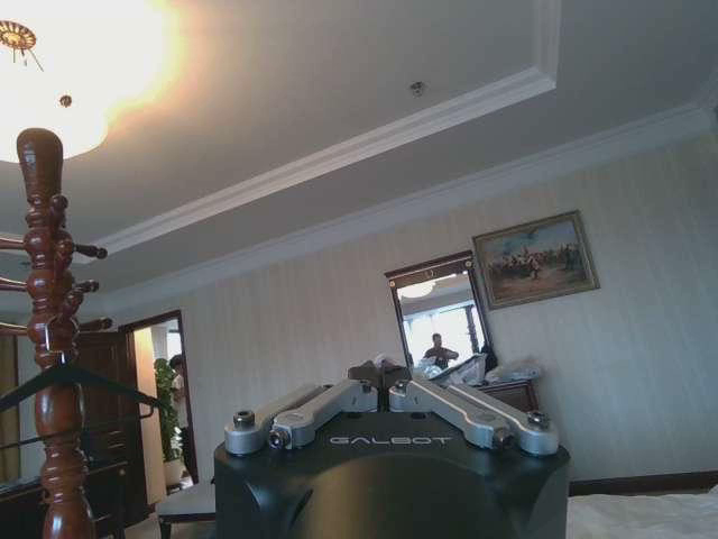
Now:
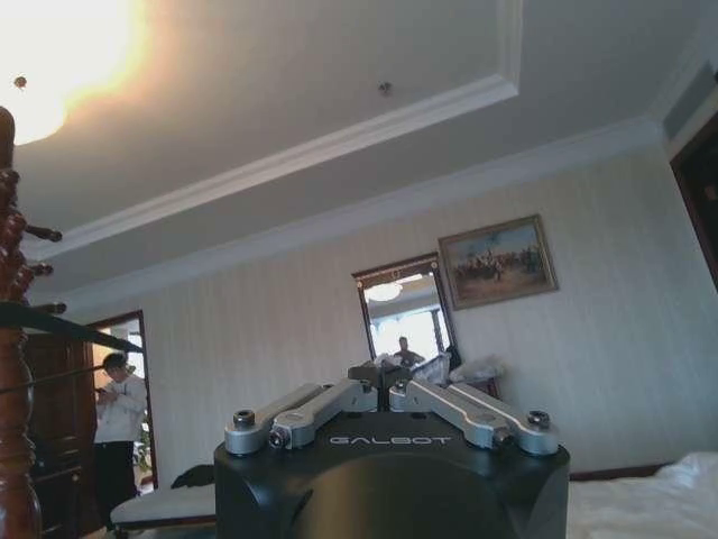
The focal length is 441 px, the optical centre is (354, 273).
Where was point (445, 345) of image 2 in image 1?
[480, 345]
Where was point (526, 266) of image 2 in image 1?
[565, 264]
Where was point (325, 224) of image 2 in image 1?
[358, 223]
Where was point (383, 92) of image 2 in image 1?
[414, 91]
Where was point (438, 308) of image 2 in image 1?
[473, 305]
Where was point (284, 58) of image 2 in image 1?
[315, 62]
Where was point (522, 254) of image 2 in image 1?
[560, 251]
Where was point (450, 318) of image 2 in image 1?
[485, 318]
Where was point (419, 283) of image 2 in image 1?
[453, 280]
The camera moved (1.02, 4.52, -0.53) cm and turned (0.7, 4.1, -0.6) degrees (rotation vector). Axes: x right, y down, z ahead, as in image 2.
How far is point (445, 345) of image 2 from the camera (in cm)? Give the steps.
In image 1: (480, 345)
Lens distortion: small
With the camera's turn undone = (480, 345) rotated by (-0.7, -4.1, 0.6) degrees = (446, 350)
Disparity in y = 350 − 345 = 5 px, too small to triangulate
Estimated depth ≈ 350.0 cm
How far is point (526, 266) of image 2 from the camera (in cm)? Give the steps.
In image 1: (565, 264)
Lens distortion: small
With the camera's turn undone = (565, 264) rotated by (-0.7, -4.1, 0.6) degrees = (527, 272)
Disparity in y = 272 − 266 = 6 px, too small to triangulate
Estimated depth ≈ 342.6 cm
